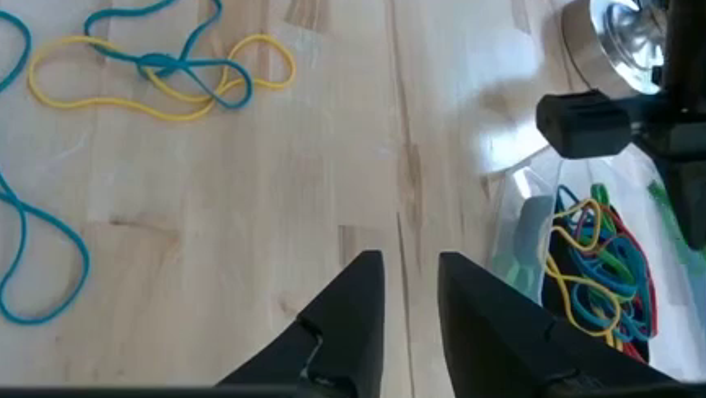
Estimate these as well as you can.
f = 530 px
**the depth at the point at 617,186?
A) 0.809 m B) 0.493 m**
B) 0.493 m

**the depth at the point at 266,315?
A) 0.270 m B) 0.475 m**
A) 0.270 m

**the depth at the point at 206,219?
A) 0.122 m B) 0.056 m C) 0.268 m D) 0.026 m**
C) 0.268 m

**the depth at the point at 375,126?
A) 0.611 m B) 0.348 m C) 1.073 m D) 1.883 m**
B) 0.348 m

